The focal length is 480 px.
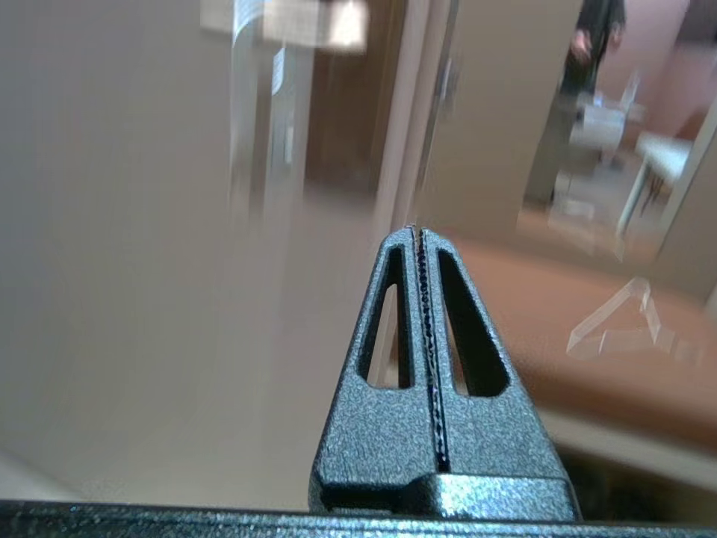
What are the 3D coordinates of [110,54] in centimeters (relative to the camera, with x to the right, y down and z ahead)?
(-27.1, -23.5, 52.9)

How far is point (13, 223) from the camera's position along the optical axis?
29.51 inches

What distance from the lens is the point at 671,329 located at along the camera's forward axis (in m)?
0.994

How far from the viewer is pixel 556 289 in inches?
42.38

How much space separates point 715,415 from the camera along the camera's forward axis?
2.606 ft

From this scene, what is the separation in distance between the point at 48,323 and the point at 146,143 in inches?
18.04

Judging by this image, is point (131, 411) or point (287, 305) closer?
point (287, 305)

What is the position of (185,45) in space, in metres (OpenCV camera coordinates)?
(-0.172, -0.223, 0.481)

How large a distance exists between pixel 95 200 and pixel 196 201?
17.6cm

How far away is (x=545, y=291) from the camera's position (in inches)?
41.85

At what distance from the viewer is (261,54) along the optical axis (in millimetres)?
446

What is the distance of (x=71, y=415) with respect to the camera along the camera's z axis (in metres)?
0.933

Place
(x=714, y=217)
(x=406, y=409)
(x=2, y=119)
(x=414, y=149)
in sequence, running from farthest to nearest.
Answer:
(x=714, y=217), (x=2, y=119), (x=414, y=149), (x=406, y=409)

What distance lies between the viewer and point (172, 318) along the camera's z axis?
2.227ft

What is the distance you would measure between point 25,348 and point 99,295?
302 mm

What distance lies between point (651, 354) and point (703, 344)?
0.156m

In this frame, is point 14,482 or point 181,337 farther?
point 14,482

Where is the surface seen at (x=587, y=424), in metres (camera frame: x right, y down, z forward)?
(0.411, 0.280, 0.853)

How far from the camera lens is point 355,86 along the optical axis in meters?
0.419

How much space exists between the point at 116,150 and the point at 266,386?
13.89 inches

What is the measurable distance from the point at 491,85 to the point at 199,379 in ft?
2.960

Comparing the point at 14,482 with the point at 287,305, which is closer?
the point at 287,305

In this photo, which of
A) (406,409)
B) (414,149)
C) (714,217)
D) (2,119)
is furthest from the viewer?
(714,217)
